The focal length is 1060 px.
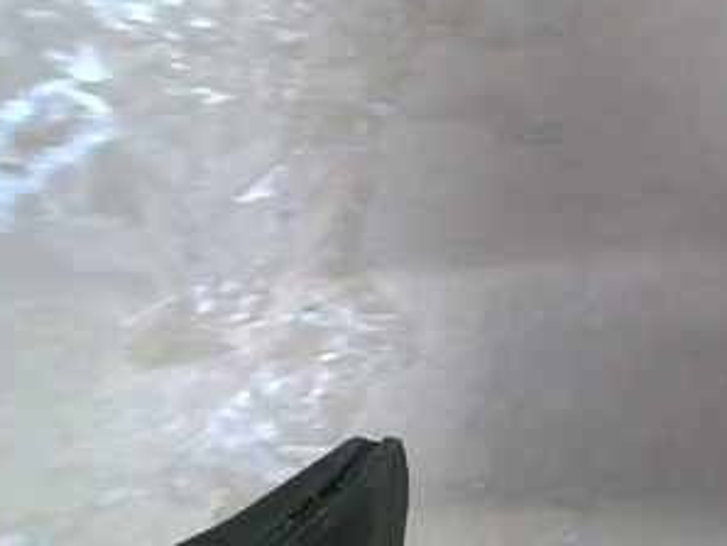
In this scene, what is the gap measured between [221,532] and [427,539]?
10.3cm

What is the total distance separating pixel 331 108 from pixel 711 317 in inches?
2.92

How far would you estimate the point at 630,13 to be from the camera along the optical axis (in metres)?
0.163

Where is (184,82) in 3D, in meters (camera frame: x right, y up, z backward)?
(-0.027, 0.030, -0.178)

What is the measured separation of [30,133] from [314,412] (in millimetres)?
65

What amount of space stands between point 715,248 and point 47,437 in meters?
0.123

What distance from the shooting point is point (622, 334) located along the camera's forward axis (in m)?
0.184

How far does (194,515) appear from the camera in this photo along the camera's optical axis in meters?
0.209

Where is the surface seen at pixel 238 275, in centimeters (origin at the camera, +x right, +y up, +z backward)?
(-2.0, 0.0, -18.9)

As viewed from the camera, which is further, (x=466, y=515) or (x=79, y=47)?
(x=466, y=515)

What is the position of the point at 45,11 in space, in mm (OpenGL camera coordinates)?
(-46, 40, -177)

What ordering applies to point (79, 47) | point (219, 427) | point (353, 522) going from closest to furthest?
point (353, 522), point (79, 47), point (219, 427)

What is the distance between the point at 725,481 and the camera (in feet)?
0.631

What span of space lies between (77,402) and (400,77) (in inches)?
3.25

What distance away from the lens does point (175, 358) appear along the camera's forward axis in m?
0.197

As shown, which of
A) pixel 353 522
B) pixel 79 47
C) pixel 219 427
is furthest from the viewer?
pixel 219 427

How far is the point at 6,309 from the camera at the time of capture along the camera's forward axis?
197 millimetres

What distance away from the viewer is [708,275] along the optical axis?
17.7 centimetres

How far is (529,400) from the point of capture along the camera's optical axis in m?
0.191

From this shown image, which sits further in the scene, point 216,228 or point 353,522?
point 216,228

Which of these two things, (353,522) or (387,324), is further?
(387,324)

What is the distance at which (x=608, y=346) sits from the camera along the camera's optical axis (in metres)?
0.185
